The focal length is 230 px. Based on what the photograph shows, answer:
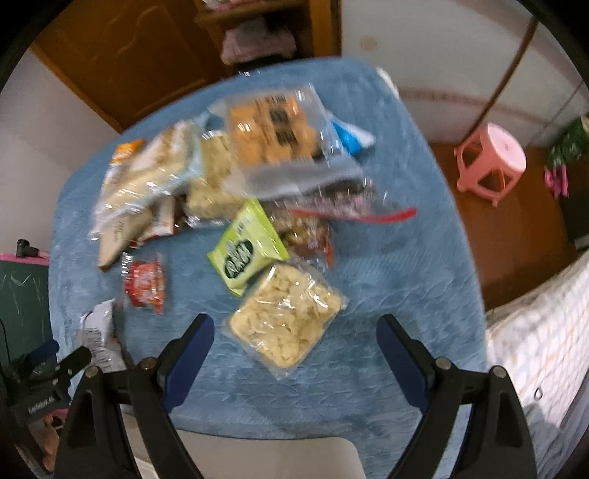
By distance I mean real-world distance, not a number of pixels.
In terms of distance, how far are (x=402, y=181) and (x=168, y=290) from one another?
0.821ft

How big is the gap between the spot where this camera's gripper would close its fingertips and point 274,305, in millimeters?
29

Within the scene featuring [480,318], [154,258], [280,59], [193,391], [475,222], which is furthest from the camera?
[475,222]

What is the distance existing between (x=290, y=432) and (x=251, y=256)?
0.161m

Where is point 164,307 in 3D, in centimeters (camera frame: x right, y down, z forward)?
(-13.1, 5.4, 19.4)

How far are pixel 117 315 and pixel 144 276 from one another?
0.295ft

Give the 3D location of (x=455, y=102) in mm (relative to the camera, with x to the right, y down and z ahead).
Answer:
(657, -617, 587)

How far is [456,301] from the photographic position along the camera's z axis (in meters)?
0.161

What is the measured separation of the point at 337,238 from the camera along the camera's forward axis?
0.185m

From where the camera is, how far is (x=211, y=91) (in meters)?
0.248

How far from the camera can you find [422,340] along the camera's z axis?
15.9cm

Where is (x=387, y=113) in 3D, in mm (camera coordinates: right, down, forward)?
(105, -160, 206)

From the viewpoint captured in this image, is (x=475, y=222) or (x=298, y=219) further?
(x=475, y=222)

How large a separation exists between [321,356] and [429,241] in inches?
5.33

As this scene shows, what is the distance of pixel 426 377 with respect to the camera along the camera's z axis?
6.3 centimetres

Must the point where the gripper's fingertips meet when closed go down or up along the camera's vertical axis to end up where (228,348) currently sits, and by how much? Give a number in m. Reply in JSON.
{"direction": "down", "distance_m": 0.047}

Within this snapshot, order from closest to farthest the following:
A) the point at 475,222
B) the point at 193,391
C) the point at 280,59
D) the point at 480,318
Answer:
the point at 480,318 < the point at 193,391 < the point at 280,59 < the point at 475,222

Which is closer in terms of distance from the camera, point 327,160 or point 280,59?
point 327,160

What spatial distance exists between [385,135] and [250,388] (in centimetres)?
27.9

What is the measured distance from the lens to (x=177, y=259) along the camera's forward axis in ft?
0.661

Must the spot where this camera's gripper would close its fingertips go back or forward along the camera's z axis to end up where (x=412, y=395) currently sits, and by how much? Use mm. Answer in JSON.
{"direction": "back", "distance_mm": 60}

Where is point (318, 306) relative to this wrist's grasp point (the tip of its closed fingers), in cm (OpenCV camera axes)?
(1.5, 0.0, 2.3)

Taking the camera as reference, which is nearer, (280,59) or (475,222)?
(280,59)

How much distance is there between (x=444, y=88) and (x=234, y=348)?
988 mm

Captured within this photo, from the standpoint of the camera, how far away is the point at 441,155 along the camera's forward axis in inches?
34.87

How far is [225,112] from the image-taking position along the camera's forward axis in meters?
0.160

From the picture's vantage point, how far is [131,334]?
0.194 m
